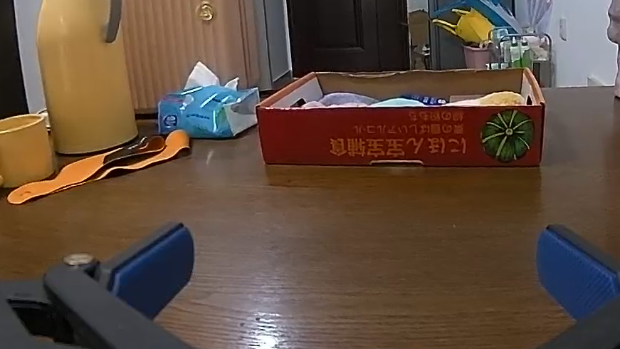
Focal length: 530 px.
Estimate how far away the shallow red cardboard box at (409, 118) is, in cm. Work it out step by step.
True size: about 32.3 cm
Edge pixels: (257, 121), (543, 117)
Size in pixels = sqrt((543 - 257)^2 + (121 - 117)^2) = 286 px
Distance from the camera = focal length * true size / size in pixels = 530 * 32.3 / 286 = 59.9 cm
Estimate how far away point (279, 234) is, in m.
0.446
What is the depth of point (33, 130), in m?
0.582
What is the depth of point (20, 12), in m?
3.081
